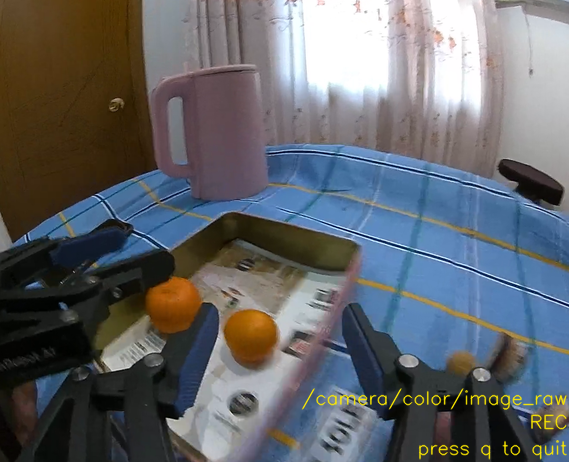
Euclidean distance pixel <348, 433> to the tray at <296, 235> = 17.5 centimetres.
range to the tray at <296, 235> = 25.0 centimetres.
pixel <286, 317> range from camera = 20.7 centimetres.
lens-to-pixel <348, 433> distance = 12.1 centimetres.
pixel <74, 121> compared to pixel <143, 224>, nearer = Pixel <143, 224>.
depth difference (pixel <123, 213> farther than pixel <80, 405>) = 32.9 centimetres.
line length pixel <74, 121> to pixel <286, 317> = 102.6 centimetres.
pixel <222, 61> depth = 78.7 centimetres.
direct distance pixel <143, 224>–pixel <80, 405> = 34.3 centimetres.
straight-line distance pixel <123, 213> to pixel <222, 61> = 71.3 centimetres.
